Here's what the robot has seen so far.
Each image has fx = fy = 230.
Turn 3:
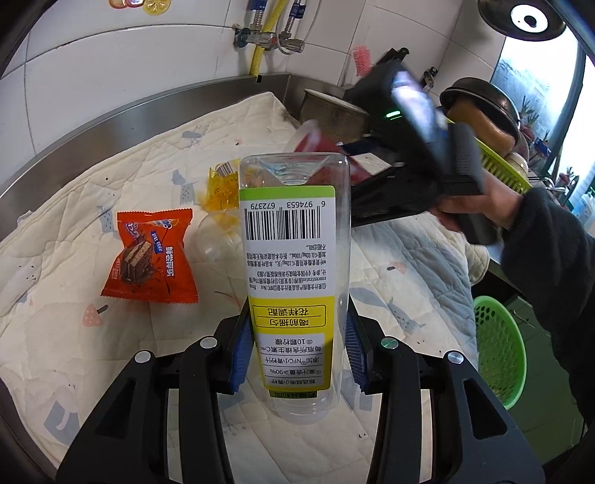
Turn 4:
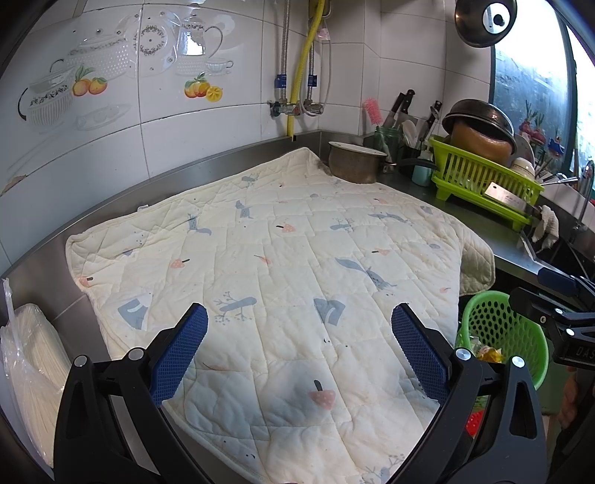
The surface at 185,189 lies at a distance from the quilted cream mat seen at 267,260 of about twenty-three centimetres.
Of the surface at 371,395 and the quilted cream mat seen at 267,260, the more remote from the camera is the quilted cream mat seen at 267,260.
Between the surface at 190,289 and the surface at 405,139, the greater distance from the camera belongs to the surface at 405,139.
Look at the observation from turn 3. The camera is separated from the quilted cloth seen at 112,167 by nineteen centimetres.
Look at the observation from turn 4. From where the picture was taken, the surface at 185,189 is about forty-one centimetres away.
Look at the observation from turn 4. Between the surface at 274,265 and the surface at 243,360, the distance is sixteen centimetres.
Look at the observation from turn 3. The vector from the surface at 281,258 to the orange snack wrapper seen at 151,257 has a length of fourteen centimetres.
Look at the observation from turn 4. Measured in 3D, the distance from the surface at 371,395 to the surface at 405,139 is eighty-four centimetres.
